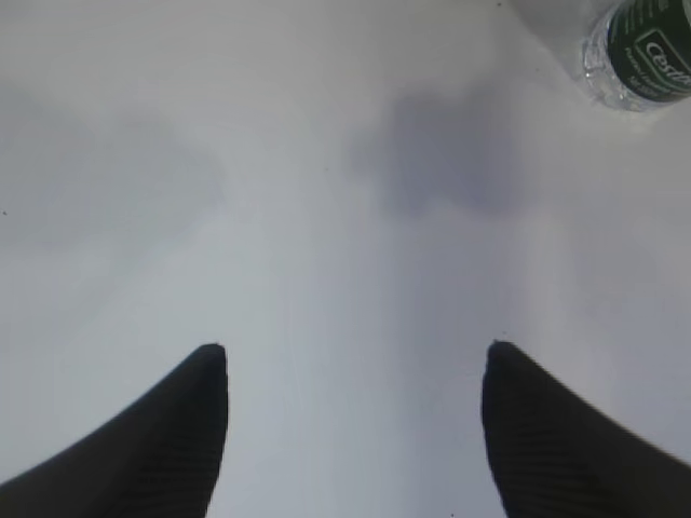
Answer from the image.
Distance from camera to the bottle at column 644, row 49: does it exceed 0.1 metres? -> yes
For this image, determine the depth of the spot at pixel column 574, row 407. -> 0.090 metres
How far off is the spot at pixel column 506, row 107 from whoever took this picture? -> 0.290 metres
